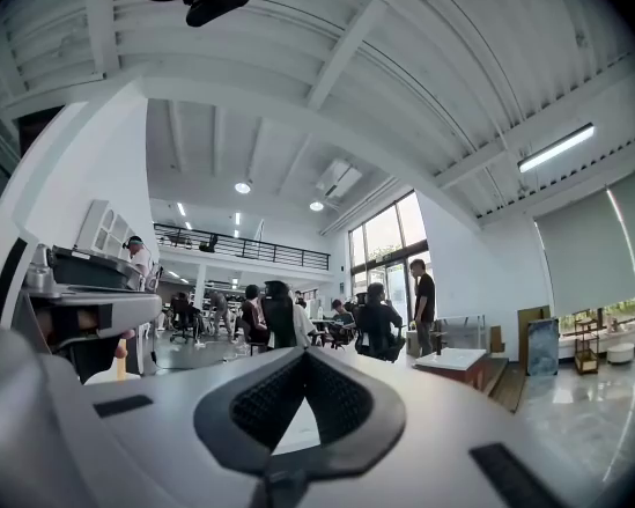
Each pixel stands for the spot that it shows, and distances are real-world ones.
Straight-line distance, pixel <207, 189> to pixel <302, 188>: 3.94 m.
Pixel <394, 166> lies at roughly 1.73 m from the camera.
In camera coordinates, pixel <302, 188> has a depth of 7.06 m.
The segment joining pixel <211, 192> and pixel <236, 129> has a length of 2.81 m.
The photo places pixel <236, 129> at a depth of 4.62 m.
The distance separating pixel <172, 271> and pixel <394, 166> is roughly 8.17 m.
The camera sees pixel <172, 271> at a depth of 5.88 m.
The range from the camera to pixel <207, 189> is 6.12 m.
